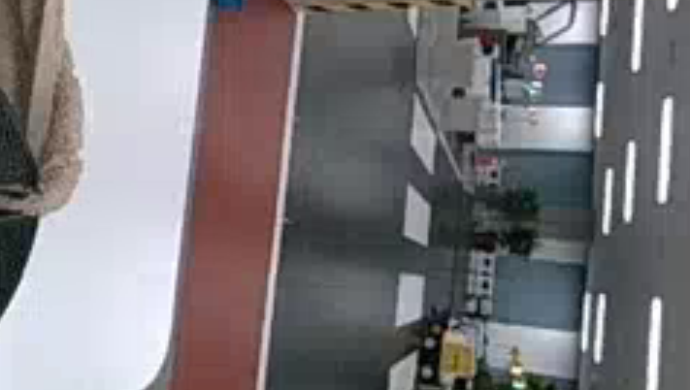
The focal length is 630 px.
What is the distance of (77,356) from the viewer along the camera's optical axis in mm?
361

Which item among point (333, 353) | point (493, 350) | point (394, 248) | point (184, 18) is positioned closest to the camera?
point (184, 18)

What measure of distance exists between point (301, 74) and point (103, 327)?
9.886 feet

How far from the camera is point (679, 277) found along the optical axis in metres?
7.193

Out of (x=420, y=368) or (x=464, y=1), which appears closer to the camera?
(x=464, y=1)

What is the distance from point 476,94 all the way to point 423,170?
4.909 feet

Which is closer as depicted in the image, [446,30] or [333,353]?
[333,353]

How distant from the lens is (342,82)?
405.3 centimetres

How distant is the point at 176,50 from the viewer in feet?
1.484

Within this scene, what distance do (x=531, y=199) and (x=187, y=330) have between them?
12.812 meters

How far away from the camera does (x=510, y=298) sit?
1436.4 cm

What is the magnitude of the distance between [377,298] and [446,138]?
4.591 meters

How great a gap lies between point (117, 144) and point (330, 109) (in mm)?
3498

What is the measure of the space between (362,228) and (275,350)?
71.69 inches

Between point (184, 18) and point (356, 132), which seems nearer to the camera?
point (184, 18)

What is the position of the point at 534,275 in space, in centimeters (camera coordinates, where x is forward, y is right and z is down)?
(1431.8, 399.2, 173.0)

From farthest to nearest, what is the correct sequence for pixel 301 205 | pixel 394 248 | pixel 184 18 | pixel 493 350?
pixel 493 350
pixel 394 248
pixel 301 205
pixel 184 18

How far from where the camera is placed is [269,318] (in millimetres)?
3091

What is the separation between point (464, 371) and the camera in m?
8.336

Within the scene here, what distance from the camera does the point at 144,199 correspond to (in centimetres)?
42.3

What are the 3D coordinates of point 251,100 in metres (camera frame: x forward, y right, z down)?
(2.703, -0.407, -0.408)

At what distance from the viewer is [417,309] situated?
25.981ft

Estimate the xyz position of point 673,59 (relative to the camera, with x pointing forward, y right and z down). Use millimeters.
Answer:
(8342, 3947, -1648)
